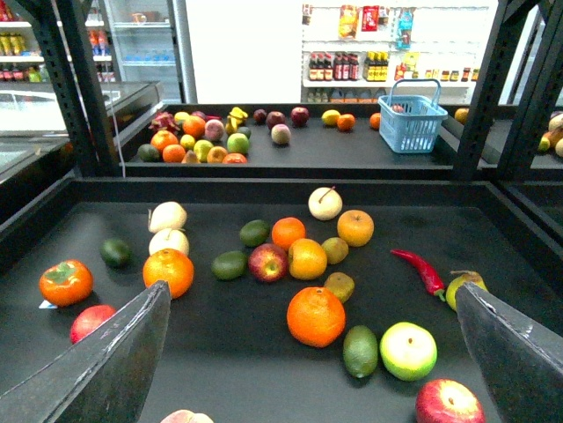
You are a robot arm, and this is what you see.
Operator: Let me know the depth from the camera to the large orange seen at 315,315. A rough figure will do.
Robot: Somewhere near 57 cm.
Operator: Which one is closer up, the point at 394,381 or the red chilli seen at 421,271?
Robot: The point at 394,381, by the look of it.
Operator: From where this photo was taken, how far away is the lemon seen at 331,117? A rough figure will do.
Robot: It's 172 cm away.
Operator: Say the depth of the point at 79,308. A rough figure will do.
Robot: The depth is 68 cm.
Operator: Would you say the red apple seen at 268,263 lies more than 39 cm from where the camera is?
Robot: yes
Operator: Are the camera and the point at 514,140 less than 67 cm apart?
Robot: no
